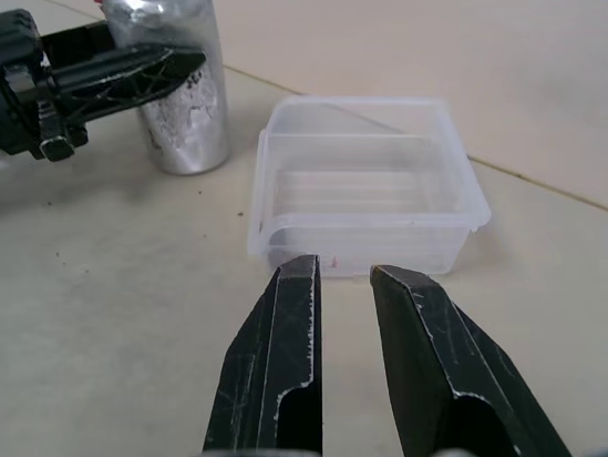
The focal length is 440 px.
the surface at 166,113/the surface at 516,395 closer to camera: the surface at 516,395
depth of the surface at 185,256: 8.8 inches
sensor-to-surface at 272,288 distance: 3.0 inches
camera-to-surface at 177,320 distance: 7.7 inches
